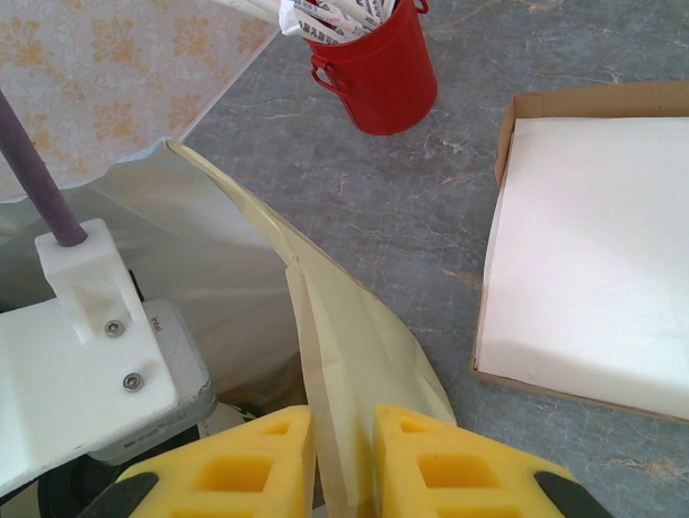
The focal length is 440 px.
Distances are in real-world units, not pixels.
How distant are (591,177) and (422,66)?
17.0cm

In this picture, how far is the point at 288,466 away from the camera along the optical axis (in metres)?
0.066

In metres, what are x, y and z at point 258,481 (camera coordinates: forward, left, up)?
(0.071, 0.014, -0.036)

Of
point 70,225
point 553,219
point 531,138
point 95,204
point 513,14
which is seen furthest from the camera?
point 513,14

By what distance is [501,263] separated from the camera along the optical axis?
0.309m

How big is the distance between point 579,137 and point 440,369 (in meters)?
0.201

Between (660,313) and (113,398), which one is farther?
(660,313)

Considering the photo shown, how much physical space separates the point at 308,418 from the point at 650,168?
31.7cm

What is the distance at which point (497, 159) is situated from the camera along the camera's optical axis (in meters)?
0.327

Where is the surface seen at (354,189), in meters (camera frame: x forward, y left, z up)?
(0.416, -0.010, 0.066)

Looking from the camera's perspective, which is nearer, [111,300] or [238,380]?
[111,300]

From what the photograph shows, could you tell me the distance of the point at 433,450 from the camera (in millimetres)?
70

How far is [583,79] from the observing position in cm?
37.3

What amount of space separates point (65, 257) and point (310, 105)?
1.289 feet

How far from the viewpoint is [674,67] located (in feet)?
1.145

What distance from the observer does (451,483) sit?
71 mm

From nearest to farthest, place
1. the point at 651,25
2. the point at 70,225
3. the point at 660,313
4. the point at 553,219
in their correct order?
the point at 70,225
the point at 660,313
the point at 553,219
the point at 651,25

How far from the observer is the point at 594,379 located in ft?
0.868

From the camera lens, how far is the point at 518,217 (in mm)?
317

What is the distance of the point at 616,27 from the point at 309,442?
0.452 meters

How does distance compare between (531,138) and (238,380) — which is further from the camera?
(531,138)

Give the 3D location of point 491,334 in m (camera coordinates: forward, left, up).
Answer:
(0.293, -0.098, -0.050)

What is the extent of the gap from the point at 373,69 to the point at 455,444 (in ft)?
1.092
